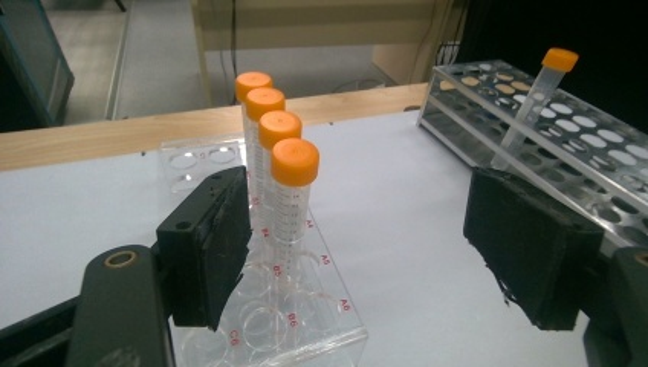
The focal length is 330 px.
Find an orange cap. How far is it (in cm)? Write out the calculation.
Pixel: (295, 153)
Edge pixels: (271, 162), (318, 162)
Size in the image = 318 - 271 = 47 px
True size ≈ 2.0 cm
Distance from the camera = focal length × true size / size in the image = 330 × 2.0 / 47 = 14.0 cm
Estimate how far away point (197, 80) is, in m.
1.919
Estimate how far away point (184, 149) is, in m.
0.217
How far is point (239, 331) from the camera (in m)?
0.135
